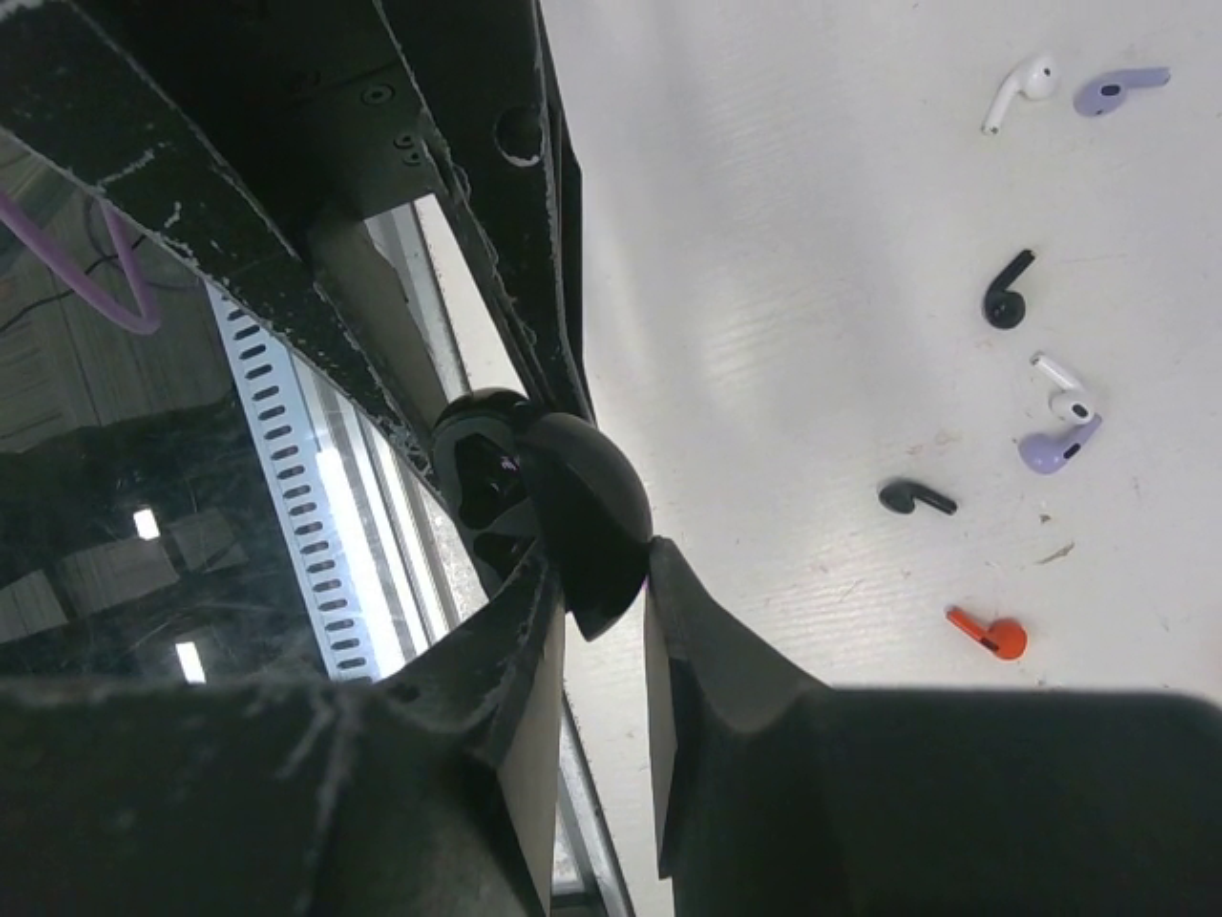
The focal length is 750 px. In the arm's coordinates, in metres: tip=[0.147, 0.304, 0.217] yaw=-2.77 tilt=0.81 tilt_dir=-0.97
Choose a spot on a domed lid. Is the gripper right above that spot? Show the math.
Domed lid: pixel (589, 501)
Spot straight below the gripper: (606, 551)
Offset right in the image ~ 0.002 m
Offset up in the image ~ 0.013 m
Image right, in the arm's axes = (cos(yaw), sin(yaw)) = (cos(-2.77), sin(-2.77)) = (-0.932, -0.363)
Image up, in the arm's axes = (-sin(yaw), cos(yaw)) = (0.363, -0.932)
Move = offset right * image right + offset up * image up = 0.002 * (-0.932, -0.363) + 0.013 * (0.363, -0.932) = (0.003, -0.013) m
Target = tip + move = (0.147, 0.304) + (0.003, -0.013) = (0.150, 0.291) m
Distance to move = sqrt(0.003**2 + (-0.013)**2) = 0.013 m
Lined up (within 0.02 m)? 0.013 < 0.02, so yes
